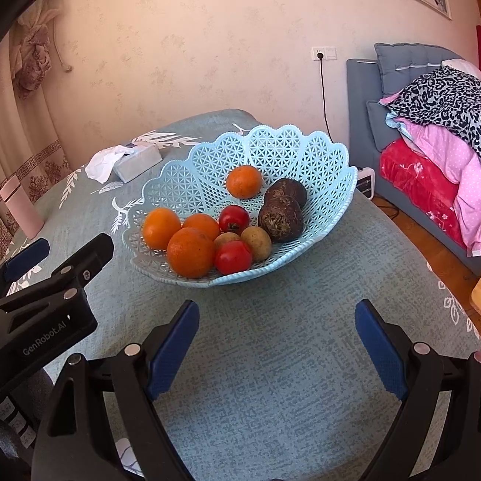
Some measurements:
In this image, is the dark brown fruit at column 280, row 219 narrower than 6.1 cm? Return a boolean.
true

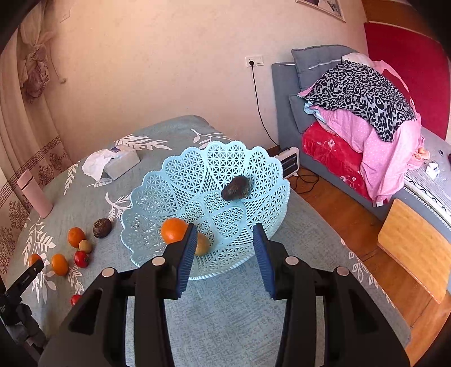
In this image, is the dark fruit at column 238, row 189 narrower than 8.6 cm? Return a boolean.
true

